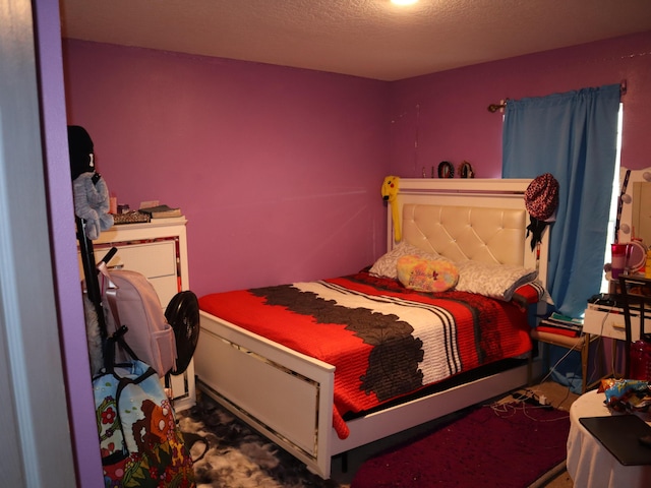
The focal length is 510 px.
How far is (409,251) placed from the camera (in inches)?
175

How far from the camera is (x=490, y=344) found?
3365 millimetres

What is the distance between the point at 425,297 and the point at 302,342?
1.25m

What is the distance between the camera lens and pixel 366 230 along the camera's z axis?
496 cm

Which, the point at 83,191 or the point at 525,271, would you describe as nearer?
the point at 83,191

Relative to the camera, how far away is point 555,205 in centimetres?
371

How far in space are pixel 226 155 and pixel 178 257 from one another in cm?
103

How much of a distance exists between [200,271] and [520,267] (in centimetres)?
239

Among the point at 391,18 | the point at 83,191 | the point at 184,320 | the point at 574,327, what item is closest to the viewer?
the point at 83,191

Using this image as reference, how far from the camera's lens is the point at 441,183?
4.48 m

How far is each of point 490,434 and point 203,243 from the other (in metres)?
2.38

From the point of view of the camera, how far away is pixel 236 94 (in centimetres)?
394

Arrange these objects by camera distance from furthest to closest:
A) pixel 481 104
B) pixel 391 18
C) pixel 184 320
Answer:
pixel 481 104
pixel 391 18
pixel 184 320

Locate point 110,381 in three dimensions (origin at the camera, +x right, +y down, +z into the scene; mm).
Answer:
(-640, 410, 1517)

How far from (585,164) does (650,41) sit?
0.83 meters

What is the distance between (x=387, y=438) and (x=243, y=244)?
186 centimetres

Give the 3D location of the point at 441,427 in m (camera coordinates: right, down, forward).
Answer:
(0.73, 1.15, 3.18)

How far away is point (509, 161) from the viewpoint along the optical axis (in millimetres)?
4008

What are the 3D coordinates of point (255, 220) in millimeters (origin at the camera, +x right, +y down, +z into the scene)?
(-567, -195, 4148)

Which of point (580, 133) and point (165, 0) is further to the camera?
point (580, 133)

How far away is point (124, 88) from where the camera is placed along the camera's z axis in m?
3.44

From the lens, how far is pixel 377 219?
5035mm

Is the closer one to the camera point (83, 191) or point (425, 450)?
point (83, 191)
